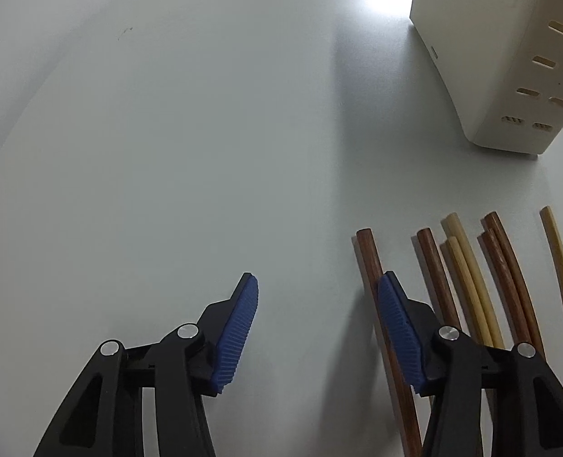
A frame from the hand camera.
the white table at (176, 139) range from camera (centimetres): 17.5
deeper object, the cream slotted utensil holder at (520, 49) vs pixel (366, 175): pixel (366, 175)
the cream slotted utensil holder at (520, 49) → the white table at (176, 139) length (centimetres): 20.9
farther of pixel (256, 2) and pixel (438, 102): pixel (256, 2)
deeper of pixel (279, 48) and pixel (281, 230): pixel (279, 48)
